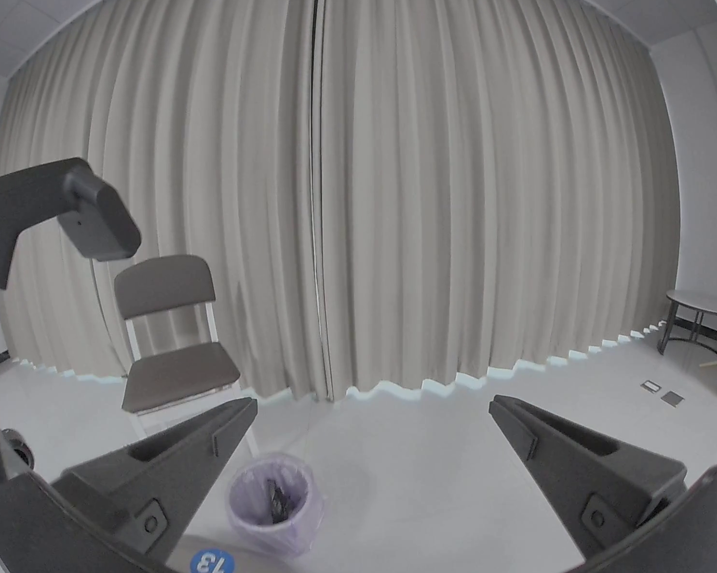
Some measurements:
Check whether the distance from the camera to the spot at pixel (477, 112) exceeds 40 centimeters.
A. No B. Yes
=> B
which is deeper the spot at pixel (458, 83) or the spot at pixel (246, 459)
A. the spot at pixel (458, 83) B. the spot at pixel (246, 459)
=> A
Determine whether the spot at pixel (335, 352) is located at a distance greater than 200 centimeters from the camera.
A. Yes B. No
=> B
